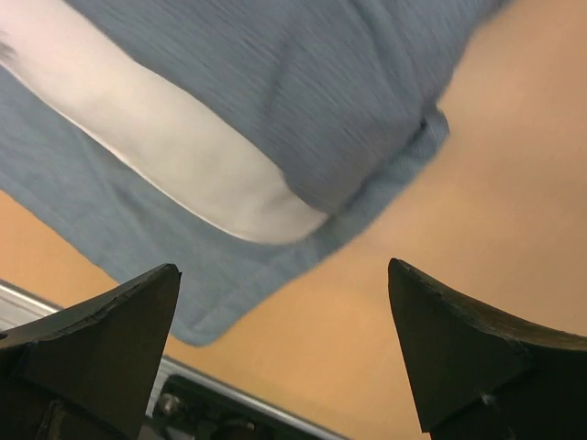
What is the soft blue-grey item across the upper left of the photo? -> Cloth
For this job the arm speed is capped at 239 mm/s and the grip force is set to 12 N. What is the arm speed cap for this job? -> 239 mm/s
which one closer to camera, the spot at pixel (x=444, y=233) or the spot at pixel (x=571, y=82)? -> the spot at pixel (x=571, y=82)
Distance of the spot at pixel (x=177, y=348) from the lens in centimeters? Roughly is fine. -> 36 centimetres
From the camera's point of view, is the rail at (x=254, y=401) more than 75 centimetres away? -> nope
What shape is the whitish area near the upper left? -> A long strip with a rounded end
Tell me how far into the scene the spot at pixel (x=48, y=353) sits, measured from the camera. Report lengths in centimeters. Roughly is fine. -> 7 centimetres
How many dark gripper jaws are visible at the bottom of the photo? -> Two
